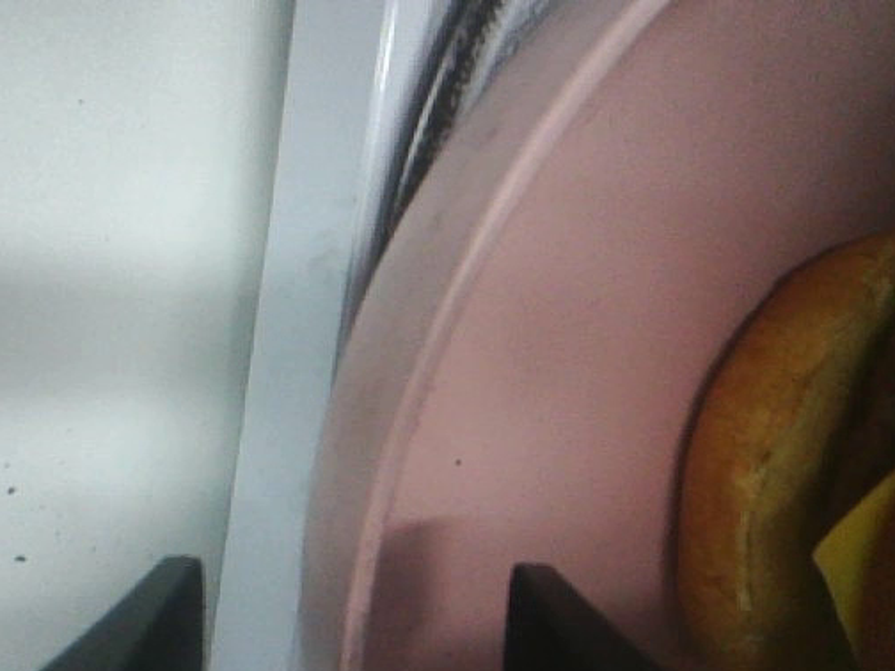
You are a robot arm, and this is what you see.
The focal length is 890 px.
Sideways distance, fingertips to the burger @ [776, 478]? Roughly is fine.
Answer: 3in right or so.
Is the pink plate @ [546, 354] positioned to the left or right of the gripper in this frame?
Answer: That's right.
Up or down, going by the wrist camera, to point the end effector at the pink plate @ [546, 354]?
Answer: Needs to go up.
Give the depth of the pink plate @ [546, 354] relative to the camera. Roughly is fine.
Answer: 6in, roughly.
